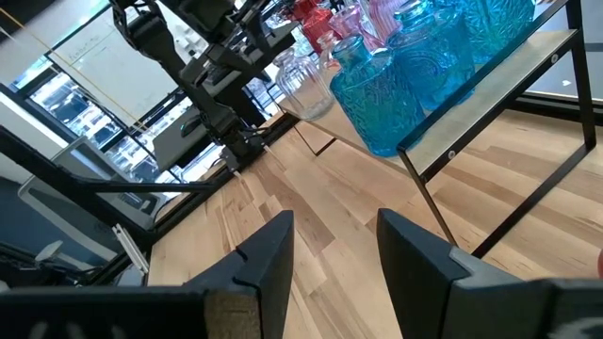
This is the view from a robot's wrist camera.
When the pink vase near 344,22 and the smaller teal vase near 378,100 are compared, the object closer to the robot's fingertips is the smaller teal vase.
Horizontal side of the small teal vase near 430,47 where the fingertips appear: left
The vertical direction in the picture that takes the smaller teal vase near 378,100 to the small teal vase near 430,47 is up.
